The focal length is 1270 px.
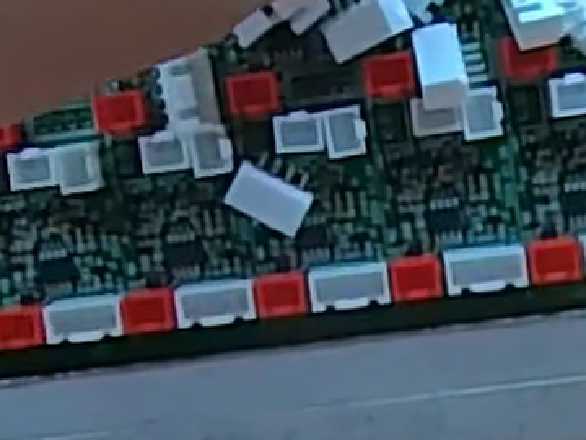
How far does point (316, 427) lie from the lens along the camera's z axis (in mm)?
212

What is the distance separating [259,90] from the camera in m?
0.20

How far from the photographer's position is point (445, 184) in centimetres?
20.9

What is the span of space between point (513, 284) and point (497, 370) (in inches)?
0.60

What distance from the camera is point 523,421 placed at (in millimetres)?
211

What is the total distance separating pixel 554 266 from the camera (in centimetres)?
20.3

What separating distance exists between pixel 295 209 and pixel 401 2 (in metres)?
0.04

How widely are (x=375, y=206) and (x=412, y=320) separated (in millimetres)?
20

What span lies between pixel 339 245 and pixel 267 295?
0.01 meters

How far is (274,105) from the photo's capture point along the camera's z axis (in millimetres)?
205

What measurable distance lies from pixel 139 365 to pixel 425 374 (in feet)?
0.16

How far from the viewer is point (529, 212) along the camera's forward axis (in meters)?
0.21

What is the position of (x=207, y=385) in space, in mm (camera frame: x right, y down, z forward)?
(-14, 28, 213)

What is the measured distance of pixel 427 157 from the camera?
0.683 ft

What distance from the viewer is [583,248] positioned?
202 millimetres

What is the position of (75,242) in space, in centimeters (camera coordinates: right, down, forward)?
(-3.7, 0.4, 21.4)

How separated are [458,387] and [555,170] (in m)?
0.04

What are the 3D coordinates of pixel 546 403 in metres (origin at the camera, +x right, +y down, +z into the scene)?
(0.042, 0.030, 0.209)
